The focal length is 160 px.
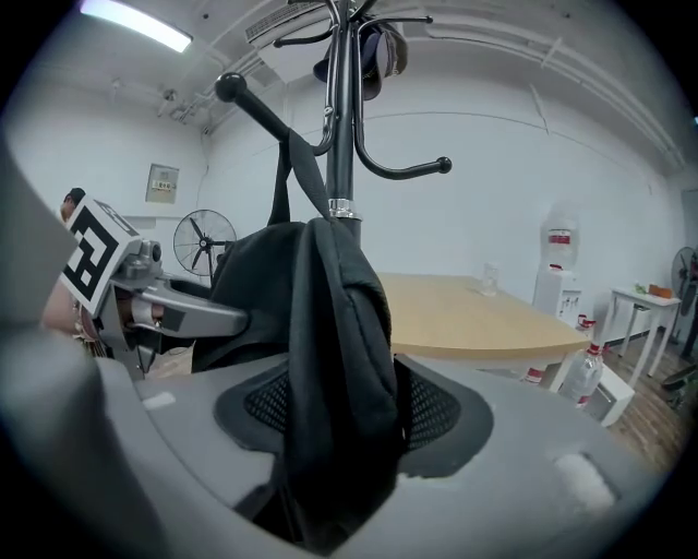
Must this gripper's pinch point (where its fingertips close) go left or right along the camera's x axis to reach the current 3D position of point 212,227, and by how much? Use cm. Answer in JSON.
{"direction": "left", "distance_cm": 155.4}

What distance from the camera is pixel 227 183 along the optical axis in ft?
5.486

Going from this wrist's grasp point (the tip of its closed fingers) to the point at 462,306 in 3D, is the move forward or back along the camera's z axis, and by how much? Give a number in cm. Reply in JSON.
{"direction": "forward", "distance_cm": 40.9}

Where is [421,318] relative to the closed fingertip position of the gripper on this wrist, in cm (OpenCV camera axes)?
(21.4, 7.5, 34.1)

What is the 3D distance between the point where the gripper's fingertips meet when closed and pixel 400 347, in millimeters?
268

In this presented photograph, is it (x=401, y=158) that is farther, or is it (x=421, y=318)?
(x=401, y=158)

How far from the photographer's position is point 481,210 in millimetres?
967

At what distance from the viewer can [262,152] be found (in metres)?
1.468

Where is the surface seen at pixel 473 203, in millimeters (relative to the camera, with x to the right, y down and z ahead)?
(899, -512, 978)

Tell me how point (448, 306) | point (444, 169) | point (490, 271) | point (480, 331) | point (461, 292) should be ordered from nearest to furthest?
1. point (444, 169)
2. point (480, 331)
3. point (448, 306)
4. point (490, 271)
5. point (461, 292)

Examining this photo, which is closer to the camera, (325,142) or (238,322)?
(238,322)

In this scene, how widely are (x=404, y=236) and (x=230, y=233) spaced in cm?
184.4

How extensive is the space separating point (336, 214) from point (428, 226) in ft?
3.764

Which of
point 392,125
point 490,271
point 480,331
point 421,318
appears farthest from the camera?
point 392,125

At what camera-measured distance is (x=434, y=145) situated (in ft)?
3.273

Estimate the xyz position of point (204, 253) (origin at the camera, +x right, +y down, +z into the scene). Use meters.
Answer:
(-1.642, -0.228, 1.495)

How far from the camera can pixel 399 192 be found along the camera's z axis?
1140 mm

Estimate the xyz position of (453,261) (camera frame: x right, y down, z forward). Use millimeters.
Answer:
(752, -92, 1087)

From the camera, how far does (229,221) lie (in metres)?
1.719

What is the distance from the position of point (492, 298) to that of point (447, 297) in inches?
7.99

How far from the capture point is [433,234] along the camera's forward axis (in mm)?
1107

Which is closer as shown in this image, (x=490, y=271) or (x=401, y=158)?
(x=490, y=271)

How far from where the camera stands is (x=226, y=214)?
5.661 feet

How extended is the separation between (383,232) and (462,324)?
0.955 meters

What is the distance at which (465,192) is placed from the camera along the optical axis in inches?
38.89

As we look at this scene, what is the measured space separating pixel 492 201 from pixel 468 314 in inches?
41.82

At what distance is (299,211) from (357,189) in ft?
1.860
